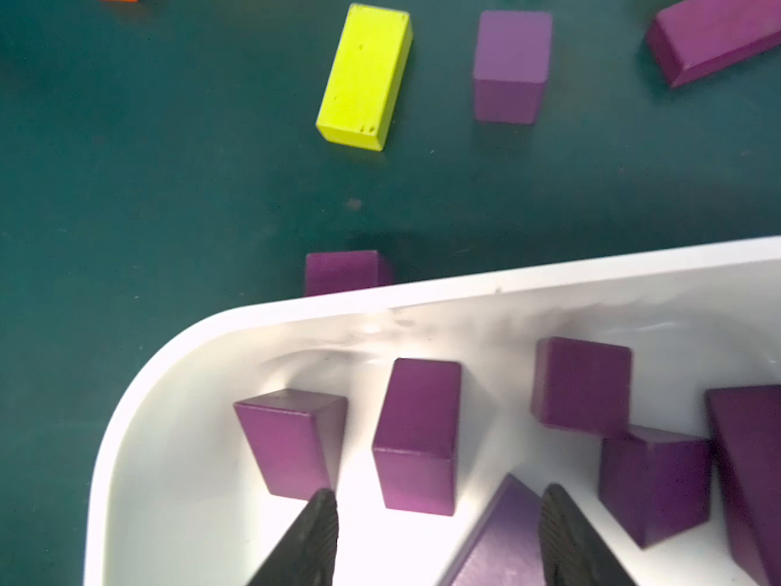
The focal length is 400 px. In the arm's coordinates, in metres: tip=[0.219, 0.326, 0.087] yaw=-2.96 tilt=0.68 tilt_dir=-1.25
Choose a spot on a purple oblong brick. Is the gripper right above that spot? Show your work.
Purple oblong brick: pixel (416, 433)
Spot straight below the gripper: (446, 475)
Error right in the picture ≈ -0.010 m
Error up in the picture ≈ 0.013 m
Picture right, in the arm's axes = (cos(yaw), sin(yaw)) = (cos(-2.96), sin(-2.96)) = (-0.984, -0.181)
Picture up, in the arm's axes = (-sin(yaw), cos(yaw)) = (0.181, -0.984)
Move = error right · picture right + error up · picture up = -0.010 · (-0.984, -0.181) + 0.013 · (0.181, -0.984) = (0.012, -0.011) m
New position = tip + move = (0.219, 0.326) + (0.012, -0.011) = (0.231, 0.315) m
Distance to move = √(0.012² + (-0.011)²) = 0.016 m
Lined up (within 0.02 m)? 0.016 < 0.02, so yes
